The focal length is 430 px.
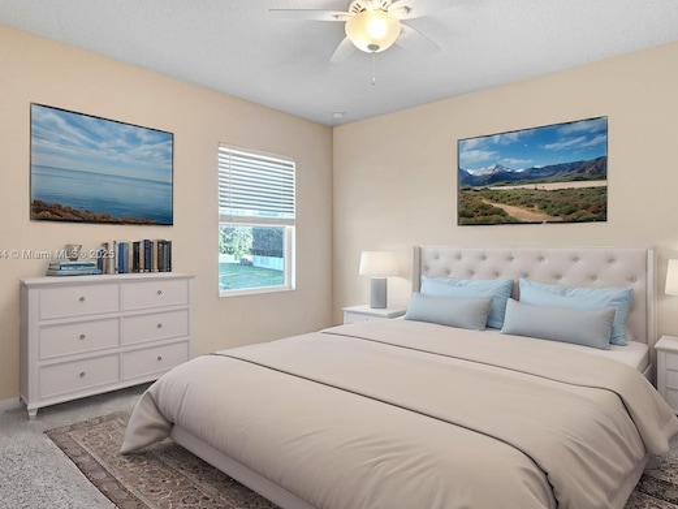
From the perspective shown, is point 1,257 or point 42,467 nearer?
point 42,467

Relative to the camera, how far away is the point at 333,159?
511 cm

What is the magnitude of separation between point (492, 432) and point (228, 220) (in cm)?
335

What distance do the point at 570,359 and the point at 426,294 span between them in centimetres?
144

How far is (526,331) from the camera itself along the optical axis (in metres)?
2.83

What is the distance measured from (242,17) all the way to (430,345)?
7.61ft

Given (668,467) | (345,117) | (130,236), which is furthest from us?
(345,117)

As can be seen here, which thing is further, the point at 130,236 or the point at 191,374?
the point at 130,236

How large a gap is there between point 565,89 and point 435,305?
78.7 inches

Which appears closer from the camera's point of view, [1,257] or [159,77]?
[1,257]

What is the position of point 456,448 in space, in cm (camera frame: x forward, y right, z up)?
(134, 37, -61)

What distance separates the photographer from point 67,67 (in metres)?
3.23

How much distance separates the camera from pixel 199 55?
3287mm

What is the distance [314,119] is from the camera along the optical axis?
480 cm

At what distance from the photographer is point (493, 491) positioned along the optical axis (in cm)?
119

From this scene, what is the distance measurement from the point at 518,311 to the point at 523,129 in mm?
1614

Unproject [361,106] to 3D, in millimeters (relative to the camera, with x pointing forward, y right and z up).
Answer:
(4301, 228, 1475)

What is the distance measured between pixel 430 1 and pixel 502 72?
1.58 meters

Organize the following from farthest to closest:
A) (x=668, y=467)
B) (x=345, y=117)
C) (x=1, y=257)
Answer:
(x=345, y=117), (x=1, y=257), (x=668, y=467)

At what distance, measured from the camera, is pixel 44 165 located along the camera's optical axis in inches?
124

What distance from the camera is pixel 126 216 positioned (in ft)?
11.6

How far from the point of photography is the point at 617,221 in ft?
10.2

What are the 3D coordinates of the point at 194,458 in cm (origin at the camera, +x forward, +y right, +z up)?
(233, -76, -108)
